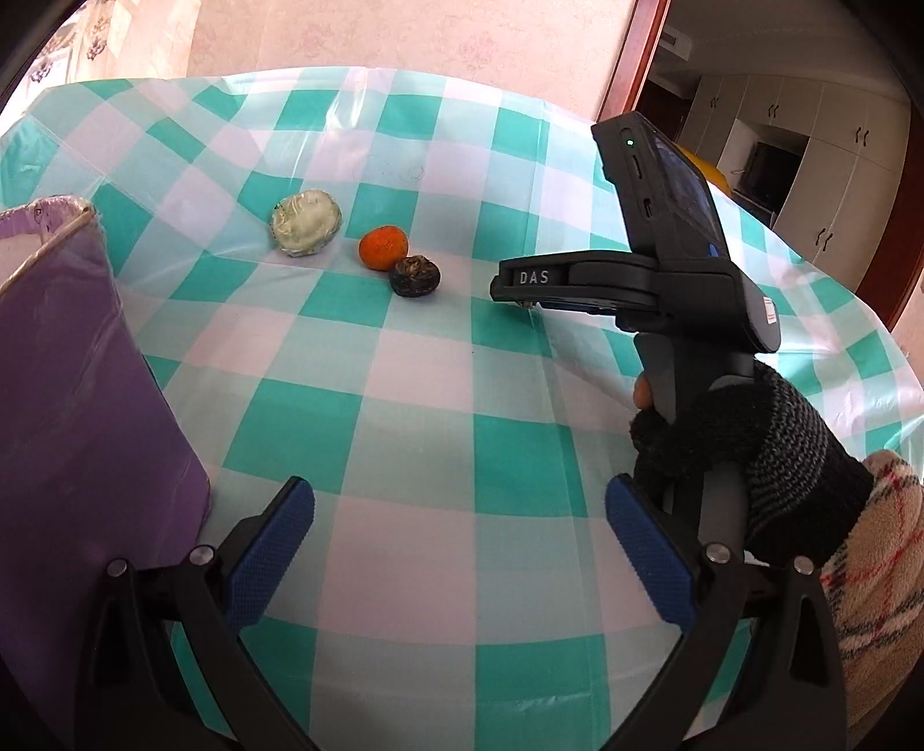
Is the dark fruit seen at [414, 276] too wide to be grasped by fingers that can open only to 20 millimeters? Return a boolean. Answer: True
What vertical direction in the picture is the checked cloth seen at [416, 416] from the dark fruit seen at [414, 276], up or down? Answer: down
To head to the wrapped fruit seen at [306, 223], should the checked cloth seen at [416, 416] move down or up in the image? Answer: up
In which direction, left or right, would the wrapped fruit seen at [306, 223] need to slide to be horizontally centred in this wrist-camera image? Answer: right
